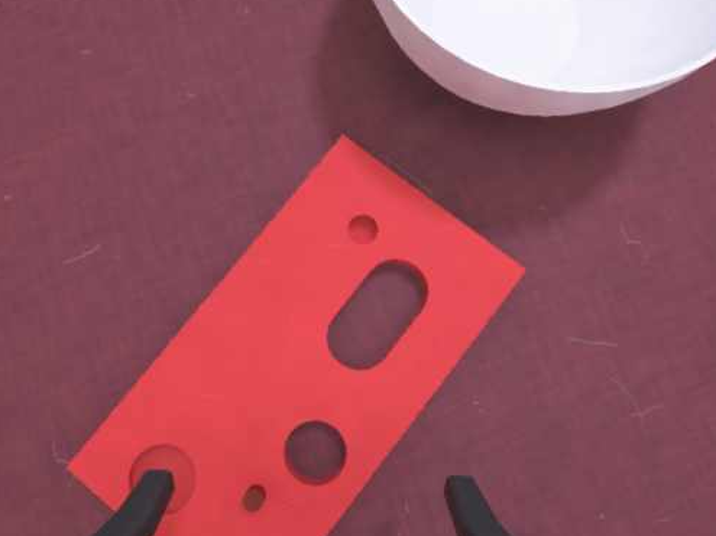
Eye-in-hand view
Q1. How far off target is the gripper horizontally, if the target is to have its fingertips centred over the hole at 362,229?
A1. around 10 cm

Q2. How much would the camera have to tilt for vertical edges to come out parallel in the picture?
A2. around 78°

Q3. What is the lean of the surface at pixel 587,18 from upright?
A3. around 51°

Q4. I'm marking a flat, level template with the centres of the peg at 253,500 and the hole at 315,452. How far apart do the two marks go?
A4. around 3 cm

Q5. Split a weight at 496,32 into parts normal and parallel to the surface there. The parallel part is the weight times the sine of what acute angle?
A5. around 0°

